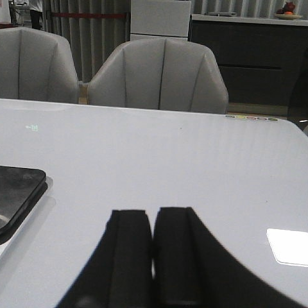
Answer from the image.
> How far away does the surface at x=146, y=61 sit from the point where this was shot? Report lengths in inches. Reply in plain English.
Around 44.5 inches.
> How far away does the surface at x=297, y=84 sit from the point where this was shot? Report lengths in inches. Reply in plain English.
Around 80.0 inches.
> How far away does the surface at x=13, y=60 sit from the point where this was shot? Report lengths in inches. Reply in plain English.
Around 45.0 inches.
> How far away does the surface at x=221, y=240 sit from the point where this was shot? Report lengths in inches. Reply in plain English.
Around 15.8 inches.
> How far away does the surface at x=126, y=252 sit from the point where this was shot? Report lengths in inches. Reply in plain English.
Around 3.7 inches.
